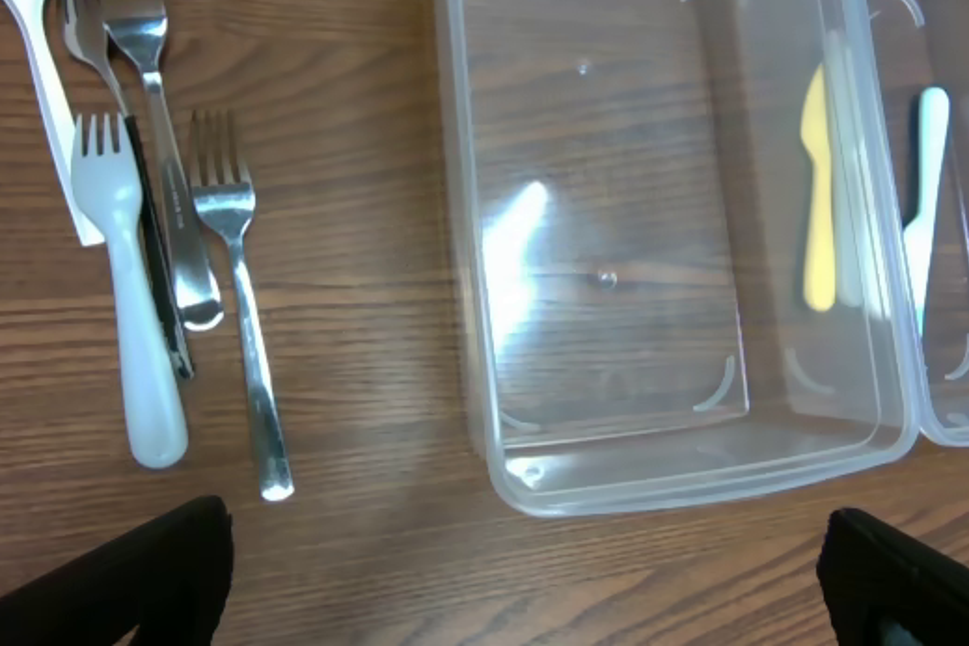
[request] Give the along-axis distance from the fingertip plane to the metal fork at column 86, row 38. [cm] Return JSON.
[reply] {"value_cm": 22.3}
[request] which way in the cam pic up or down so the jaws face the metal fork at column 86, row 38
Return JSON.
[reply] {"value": "up"}
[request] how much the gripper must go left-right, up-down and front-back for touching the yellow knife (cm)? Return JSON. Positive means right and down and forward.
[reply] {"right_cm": 17.7, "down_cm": -1.2, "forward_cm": 32.1}
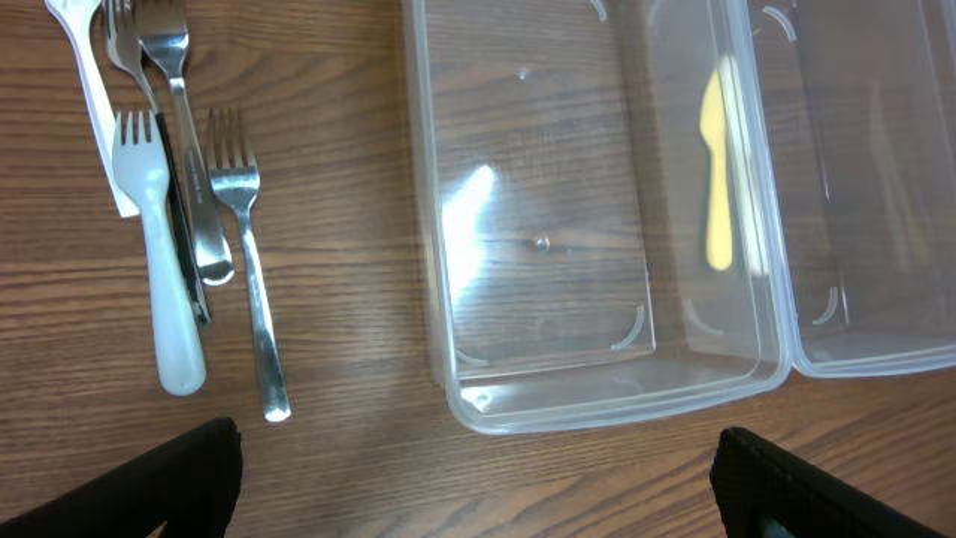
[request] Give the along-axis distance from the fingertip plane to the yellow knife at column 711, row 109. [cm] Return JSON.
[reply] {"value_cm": 23.3}
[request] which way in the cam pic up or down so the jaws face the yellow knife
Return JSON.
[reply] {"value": "up"}
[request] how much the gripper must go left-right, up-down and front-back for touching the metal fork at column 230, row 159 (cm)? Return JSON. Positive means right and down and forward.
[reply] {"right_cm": -14.3, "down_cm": -0.7, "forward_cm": 20.7}
